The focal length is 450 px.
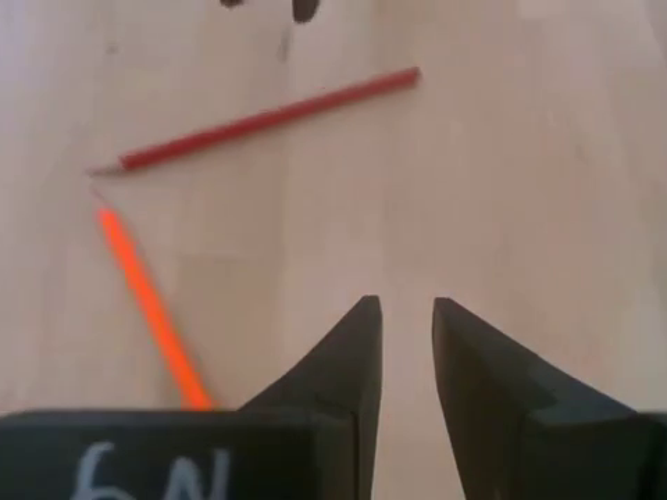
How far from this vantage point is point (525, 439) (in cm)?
6.0

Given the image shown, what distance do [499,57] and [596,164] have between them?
0.09 meters

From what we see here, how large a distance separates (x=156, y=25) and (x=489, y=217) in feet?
0.67

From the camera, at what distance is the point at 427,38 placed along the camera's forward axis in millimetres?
260

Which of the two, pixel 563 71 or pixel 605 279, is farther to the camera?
pixel 563 71

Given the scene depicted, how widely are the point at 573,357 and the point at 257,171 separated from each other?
0.570 feet

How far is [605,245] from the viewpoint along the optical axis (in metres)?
0.22

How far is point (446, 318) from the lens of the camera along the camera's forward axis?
0.10m

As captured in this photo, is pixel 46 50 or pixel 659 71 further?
pixel 659 71

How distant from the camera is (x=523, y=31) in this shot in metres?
0.27

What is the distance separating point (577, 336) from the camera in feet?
0.67

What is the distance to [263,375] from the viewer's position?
191mm

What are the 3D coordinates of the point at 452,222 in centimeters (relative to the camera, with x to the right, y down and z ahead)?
(5.9, -1.4, 22.1)

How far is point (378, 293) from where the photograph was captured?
0.21m

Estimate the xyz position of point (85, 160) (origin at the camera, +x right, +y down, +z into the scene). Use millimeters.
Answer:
(-115, -42, 219)

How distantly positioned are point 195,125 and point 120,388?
126mm

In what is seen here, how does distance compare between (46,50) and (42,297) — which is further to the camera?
(46,50)
